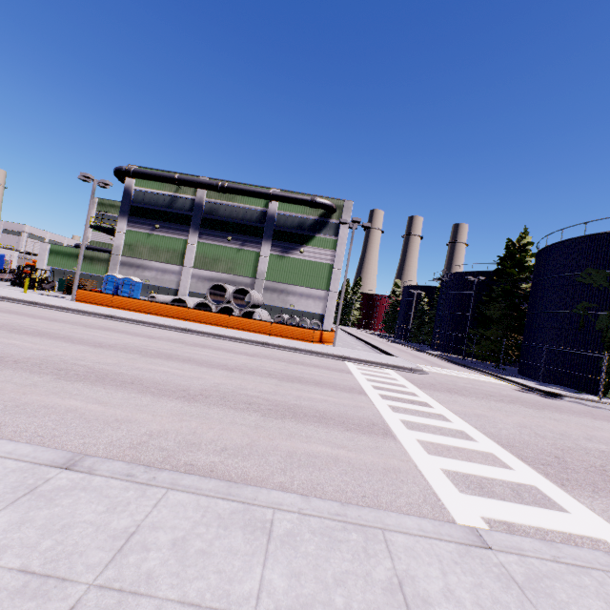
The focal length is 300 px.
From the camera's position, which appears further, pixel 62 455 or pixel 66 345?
pixel 66 345

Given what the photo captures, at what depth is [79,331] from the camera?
1368cm

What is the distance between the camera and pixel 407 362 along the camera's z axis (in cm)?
2162

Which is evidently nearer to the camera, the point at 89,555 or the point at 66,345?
the point at 89,555

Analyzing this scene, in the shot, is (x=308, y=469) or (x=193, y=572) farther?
(x=308, y=469)

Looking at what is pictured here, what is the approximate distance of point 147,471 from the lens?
3.78 m

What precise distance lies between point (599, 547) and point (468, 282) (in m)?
44.3

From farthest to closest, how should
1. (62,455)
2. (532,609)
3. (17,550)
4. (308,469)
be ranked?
(308,469), (62,455), (532,609), (17,550)

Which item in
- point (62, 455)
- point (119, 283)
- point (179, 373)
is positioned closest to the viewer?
point (62, 455)

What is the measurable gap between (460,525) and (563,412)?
1486cm

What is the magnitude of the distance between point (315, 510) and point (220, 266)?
104 ft

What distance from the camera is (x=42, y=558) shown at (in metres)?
2.45

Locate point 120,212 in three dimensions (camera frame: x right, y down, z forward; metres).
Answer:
(-20.16, -10.16, 33.34)

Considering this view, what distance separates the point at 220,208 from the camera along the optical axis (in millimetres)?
33469

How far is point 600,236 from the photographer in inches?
913

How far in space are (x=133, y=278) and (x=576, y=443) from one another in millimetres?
34613

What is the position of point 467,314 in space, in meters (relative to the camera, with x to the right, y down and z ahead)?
(22.89, 1.28, 42.97)

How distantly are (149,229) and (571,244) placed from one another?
40.1 meters

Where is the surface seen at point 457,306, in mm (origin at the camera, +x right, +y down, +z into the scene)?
(22335, 209, 44531)

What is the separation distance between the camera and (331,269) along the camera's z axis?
32938mm

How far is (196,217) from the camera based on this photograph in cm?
3316

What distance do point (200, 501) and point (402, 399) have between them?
921cm

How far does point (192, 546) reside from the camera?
9.20 ft
